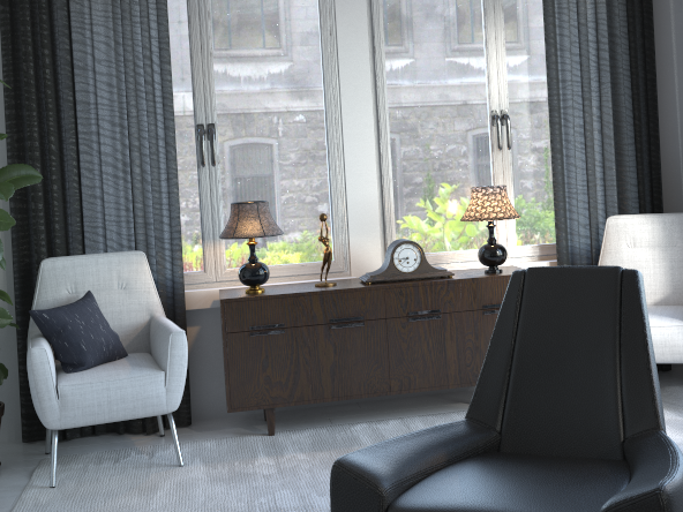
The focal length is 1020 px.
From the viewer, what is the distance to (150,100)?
4630 mm

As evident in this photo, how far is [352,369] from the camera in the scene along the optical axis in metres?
4.47

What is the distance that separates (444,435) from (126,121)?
2.51 metres

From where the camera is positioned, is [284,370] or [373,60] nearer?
[284,370]

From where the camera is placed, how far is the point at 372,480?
2399mm

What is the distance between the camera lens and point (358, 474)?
2.41 m

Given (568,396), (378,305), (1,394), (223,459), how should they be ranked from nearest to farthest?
(568,396) → (223,459) → (378,305) → (1,394)

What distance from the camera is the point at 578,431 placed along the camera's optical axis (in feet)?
8.79

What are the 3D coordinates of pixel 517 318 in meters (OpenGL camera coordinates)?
(0.49, -0.18, -2.84)

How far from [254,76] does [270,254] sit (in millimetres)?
842

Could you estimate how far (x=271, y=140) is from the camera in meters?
4.86

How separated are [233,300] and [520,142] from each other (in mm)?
1664

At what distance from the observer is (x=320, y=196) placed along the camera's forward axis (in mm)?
4917

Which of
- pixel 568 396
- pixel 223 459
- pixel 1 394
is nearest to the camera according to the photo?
pixel 568 396

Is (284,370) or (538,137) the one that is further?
(538,137)

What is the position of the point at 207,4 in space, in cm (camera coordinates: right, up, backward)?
(-62, 117, -475)

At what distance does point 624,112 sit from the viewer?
489 centimetres

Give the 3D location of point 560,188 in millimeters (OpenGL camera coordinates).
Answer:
(1063, 327, -4895)

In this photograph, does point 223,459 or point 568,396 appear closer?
point 568,396

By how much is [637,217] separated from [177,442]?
2.34 m

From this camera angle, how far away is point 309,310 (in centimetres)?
443

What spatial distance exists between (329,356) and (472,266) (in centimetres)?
95

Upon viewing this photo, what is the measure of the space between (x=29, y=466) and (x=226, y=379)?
0.84 metres
